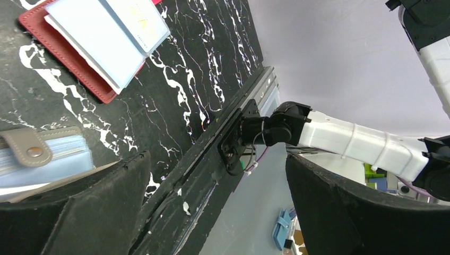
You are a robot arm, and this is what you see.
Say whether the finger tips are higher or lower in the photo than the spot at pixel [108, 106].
lower

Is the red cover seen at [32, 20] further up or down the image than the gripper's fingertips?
up

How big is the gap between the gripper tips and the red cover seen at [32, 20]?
about 0.209 m

